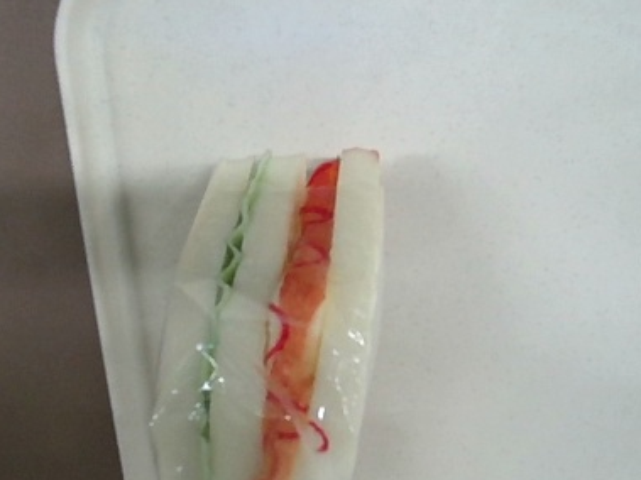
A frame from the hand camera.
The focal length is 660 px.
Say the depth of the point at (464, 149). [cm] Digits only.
20.7
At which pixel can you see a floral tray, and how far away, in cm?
no floral tray visible
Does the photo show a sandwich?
yes
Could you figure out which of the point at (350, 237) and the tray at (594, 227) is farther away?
tray at (594, 227)
